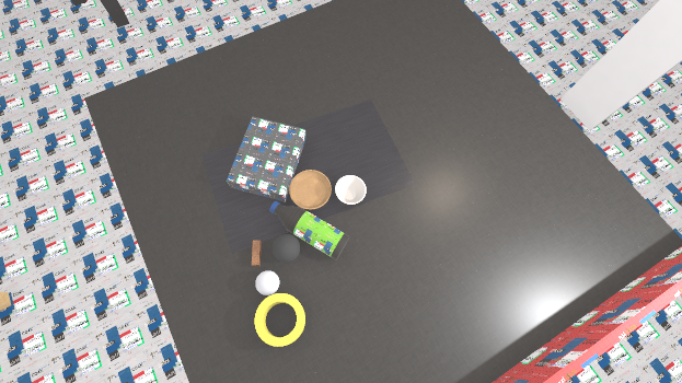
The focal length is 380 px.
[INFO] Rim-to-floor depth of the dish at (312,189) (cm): 1.9 centimeters
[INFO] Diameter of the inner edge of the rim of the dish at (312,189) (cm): 10.6 centimeters
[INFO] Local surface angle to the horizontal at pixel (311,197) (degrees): 0°
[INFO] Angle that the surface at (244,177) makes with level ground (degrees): 1°
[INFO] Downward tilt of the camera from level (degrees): 69°
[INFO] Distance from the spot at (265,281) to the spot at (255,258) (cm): 7.5 centimeters
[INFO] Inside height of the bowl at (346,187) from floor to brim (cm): 3.7 centimeters
